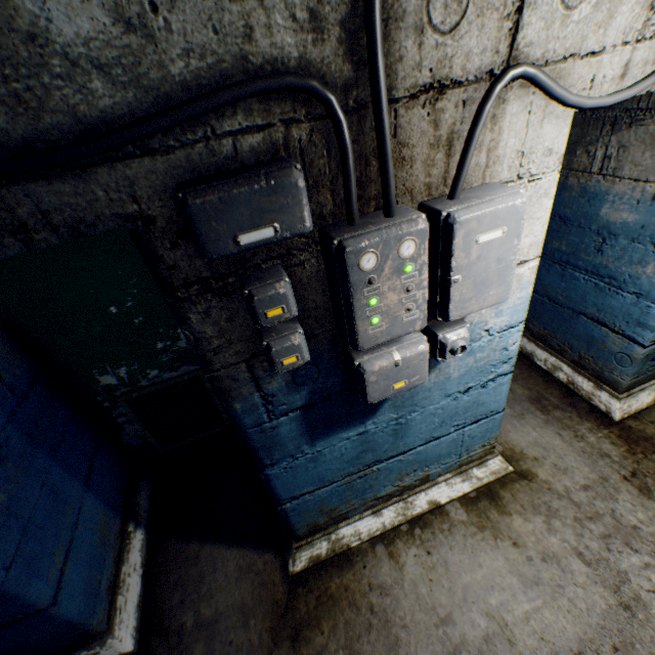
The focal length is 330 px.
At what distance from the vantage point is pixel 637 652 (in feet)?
4.98

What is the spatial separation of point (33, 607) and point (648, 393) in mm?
3934

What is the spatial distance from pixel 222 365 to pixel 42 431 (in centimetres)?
146

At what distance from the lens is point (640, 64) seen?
105cm

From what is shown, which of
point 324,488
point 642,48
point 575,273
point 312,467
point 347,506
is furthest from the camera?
point 575,273

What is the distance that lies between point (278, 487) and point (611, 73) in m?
2.05

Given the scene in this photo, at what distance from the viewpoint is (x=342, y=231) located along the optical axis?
0.93 meters

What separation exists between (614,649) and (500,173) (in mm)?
2211

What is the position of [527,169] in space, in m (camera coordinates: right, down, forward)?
(0.69, -0.55, 1.13)

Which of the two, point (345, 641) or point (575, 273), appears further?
point (575, 273)

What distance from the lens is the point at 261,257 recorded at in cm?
99

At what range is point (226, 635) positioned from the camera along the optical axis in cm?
181

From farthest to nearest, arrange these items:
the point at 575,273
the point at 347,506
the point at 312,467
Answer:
1. the point at 575,273
2. the point at 347,506
3. the point at 312,467

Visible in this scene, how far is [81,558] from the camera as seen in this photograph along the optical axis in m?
1.78

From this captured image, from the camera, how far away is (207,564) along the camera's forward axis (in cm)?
211

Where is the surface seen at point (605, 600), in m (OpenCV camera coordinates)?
(1.42, 1.39, 1.67)

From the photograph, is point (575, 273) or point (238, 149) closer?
point (238, 149)

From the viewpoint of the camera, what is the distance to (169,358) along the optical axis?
2221 millimetres

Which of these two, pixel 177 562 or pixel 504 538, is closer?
pixel 504 538

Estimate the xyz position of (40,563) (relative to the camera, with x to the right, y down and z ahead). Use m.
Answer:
(-1.35, 1.11, 1.54)

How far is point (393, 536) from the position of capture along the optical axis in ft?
6.76

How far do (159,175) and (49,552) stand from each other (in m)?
1.93

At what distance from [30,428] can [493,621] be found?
2.62m
